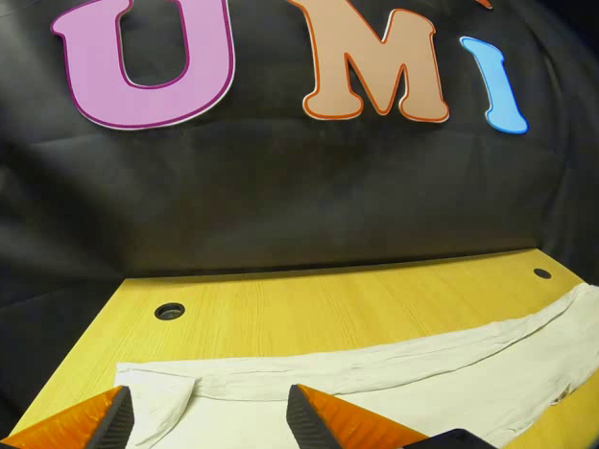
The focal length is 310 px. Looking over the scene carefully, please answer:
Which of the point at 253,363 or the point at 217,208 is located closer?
the point at 253,363

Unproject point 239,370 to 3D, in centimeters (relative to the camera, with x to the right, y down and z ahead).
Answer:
(-5.8, 18.2, 29.7)

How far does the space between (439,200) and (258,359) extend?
1.479 feet

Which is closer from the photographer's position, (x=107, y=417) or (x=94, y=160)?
(x=107, y=417)

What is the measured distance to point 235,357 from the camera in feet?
1.08

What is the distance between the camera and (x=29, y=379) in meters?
0.38

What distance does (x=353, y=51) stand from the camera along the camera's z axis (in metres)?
0.41

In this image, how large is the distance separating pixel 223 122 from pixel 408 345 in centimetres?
41.2

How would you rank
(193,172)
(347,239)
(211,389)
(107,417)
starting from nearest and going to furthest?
(107,417), (211,389), (193,172), (347,239)

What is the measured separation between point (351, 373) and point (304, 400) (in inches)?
8.51

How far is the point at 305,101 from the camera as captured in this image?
16.33 inches

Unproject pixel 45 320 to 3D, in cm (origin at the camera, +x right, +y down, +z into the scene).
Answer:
(-46.4, 20.0, 39.9)

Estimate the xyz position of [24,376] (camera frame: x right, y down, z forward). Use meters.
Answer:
(-0.557, 0.362, 0.370)

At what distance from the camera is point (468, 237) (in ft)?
2.03

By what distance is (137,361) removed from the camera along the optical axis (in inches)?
11.79

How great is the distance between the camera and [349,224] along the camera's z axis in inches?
20.37

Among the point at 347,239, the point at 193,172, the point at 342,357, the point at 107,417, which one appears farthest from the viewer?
the point at 347,239

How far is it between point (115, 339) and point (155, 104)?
0.38 meters

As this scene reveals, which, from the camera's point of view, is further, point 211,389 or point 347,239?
point 347,239

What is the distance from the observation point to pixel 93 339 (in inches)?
12.92

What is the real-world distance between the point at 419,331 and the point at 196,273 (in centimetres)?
37.7

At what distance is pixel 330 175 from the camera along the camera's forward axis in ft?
1.56

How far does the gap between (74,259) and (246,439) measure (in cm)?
42.4
